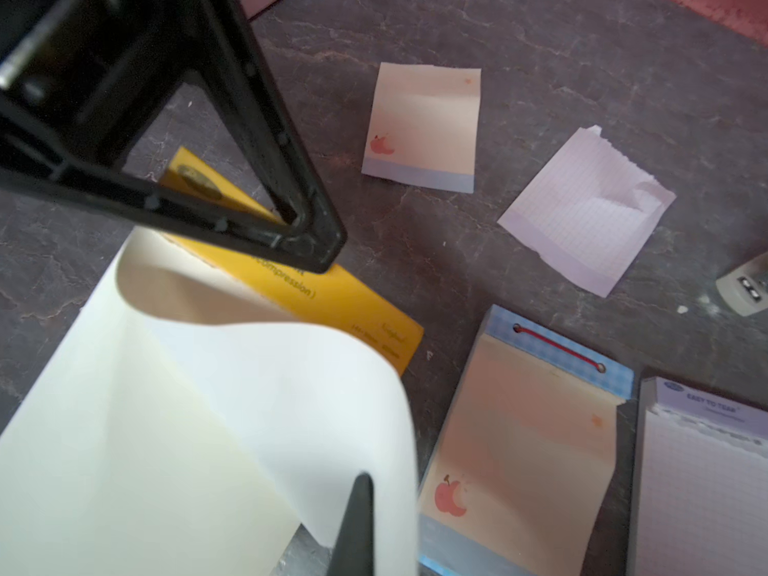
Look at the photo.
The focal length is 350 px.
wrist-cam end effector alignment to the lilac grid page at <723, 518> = 20 centimetres to the right / 10 centimetres down
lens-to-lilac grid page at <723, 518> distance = 20 centimetres
